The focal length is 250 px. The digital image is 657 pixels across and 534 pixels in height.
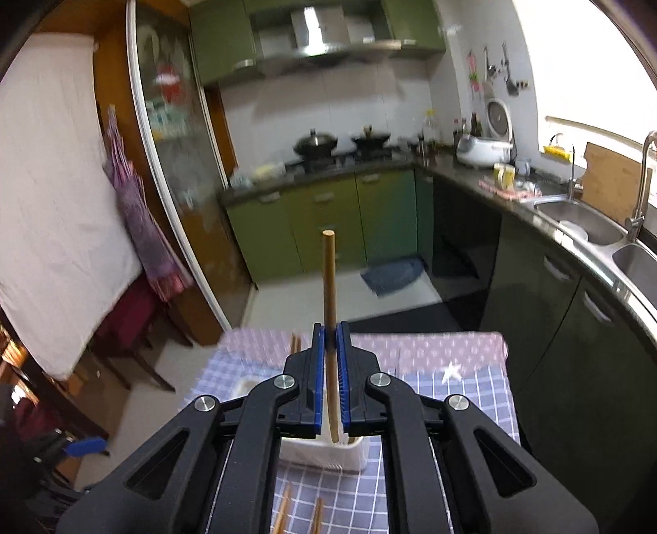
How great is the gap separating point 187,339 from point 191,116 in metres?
1.486

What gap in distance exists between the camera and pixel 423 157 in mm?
1508

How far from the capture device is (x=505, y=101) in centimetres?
94.7

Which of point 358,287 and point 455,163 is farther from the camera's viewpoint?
point 358,287

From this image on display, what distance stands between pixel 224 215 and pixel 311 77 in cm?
128.1

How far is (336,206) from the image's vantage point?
1620 mm

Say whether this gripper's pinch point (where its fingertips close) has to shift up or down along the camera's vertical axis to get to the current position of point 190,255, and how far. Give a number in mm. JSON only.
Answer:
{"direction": "up", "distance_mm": 114}

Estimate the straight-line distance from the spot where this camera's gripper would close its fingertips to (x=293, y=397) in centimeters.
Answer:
5.3

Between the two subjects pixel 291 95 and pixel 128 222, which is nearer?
pixel 128 222

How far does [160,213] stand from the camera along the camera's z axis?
0.998 metres

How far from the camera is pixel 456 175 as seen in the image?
1058 mm

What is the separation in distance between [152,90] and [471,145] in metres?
1.680

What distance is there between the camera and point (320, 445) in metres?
0.188

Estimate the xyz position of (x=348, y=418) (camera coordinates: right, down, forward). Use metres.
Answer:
(0.007, 0.044, 0.067)

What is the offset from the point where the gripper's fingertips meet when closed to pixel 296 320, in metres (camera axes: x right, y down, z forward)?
(-0.196, 0.286, 1.502)

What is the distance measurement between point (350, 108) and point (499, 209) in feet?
5.017

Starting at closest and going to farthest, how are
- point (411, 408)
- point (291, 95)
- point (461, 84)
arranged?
point (411, 408), point (461, 84), point (291, 95)

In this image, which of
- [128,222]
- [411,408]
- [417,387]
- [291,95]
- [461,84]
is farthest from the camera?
[291,95]

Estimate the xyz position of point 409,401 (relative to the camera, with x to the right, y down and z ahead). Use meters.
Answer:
(0.025, 0.039, 0.065)

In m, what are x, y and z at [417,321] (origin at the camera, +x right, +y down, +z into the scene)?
(0.547, 0.300, 1.429)

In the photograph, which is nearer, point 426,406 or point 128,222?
point 426,406

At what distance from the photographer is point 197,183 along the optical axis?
50.39 inches

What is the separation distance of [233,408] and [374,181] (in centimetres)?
162.6

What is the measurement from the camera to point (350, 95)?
166.2 centimetres

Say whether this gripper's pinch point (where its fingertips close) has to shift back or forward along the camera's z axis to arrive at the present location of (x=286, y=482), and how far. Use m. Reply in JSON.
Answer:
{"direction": "forward", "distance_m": 0.140}

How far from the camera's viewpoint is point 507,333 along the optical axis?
0.808 meters

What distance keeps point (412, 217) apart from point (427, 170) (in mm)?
455
